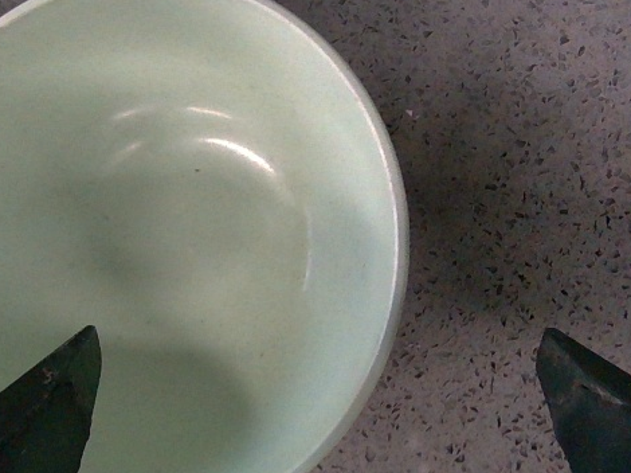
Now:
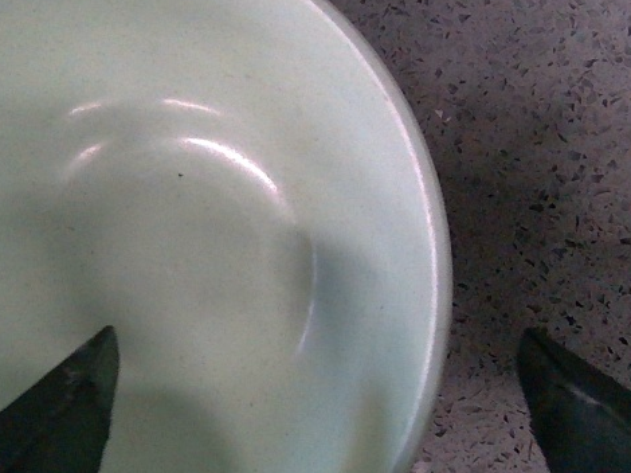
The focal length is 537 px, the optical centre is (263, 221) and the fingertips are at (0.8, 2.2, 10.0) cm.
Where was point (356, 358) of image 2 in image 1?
[343, 316]
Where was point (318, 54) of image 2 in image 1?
[307, 69]
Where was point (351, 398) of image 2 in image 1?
[339, 348]
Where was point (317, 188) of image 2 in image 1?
[310, 177]
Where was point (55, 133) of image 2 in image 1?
[93, 139]
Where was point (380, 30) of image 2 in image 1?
[359, 45]
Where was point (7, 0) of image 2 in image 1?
[61, 33]
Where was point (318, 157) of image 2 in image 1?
[310, 152]
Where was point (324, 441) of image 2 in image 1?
[320, 380]
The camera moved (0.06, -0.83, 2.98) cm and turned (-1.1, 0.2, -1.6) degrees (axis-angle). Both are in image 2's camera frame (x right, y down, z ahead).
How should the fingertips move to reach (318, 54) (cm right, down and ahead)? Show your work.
In image 1: (307, 69)
Lens distortion: small
Corrected for the turn = (307, 69) rotated by (1.1, -0.2, 1.6) degrees = (310, 59)
Disparity in x = 310 - 318 = -8 px, too small to triangulate
Depth ≈ 9.5 cm
Right of the camera = (x - centre x) × depth / focal length = (318 - 263) × 9.5 / 537 = 1.0 cm
Down from the camera = (y - centre y) × depth / focal length = (54 - 221) × 9.5 / 537 = -3.0 cm
From the fingertips = (right, down, depth) - fingertips = (1.0, -3.0, 9.5) - (0.8, 2.2, 10.0) = (0.2, -5.2, -0.5) cm
Between the fingers? no
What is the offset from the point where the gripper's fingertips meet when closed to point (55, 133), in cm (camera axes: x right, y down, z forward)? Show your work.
In image 1: (93, 139)
Lens distortion: small
Corrected for the turn = (93, 139) rotated by (1.1, -0.2, 1.6) degrees = (93, 124)
Disparity in x = 93 - 55 = 38 px
Pixels from centre = 93 - 263 = -170 px
Depth = (focal length × move right - pixels from centre × move ahead) / disparity = (537 × 0.06 - (-170) × 2.98) / 38 = (32.22 - (-506.6)) / 38 = 538.82 / 38 = 14.2 cm
Right of the camera = (x - centre x) × depth / focal length = (55 - 263) × 14.2 / 537 = -5.5 cm
Down from the camera = (y - centre y) × depth / focal length = (133 - 221) × 14.2 / 537 = -2.3 cm
From the fingertips = (right, down, depth) - fingertips = (-5.5, -2.3, 14.2) - (0.8, 2.2, 10.0) = (-6.3, -4.5, 4.2) cm
Between the fingers? no
